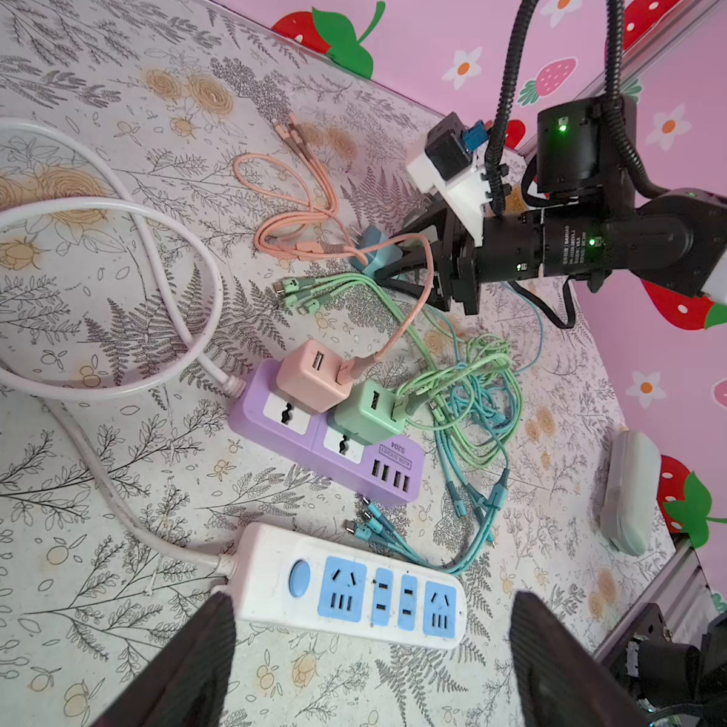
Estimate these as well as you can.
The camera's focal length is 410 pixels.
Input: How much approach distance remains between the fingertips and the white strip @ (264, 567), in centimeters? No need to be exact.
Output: Approximately 12 cm.
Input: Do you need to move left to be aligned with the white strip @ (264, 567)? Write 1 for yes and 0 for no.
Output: 1
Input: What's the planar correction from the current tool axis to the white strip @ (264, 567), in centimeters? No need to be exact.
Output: Left 7 cm, down 12 cm.
